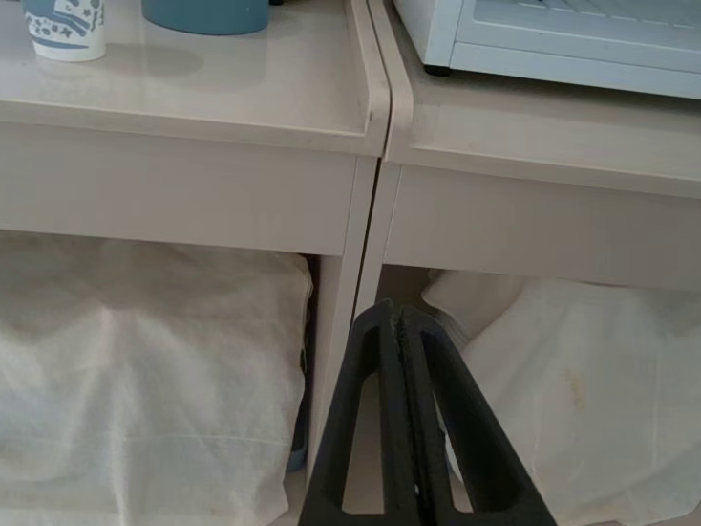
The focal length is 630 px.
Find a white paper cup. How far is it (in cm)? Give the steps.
Pixel: (72, 39)
Edges: (29, 31), (103, 31)
Span in pixels = 103 - 29 = 74 px
True span ≈ 5.2 cm
Depth = focal length × true span / span in pixels = 630 × 5.2 / 74 = 44.3 cm
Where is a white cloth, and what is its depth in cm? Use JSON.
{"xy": [4, 383], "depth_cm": 69.2}
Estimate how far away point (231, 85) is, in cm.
47.2
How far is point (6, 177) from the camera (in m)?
0.44
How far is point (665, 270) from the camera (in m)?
0.52
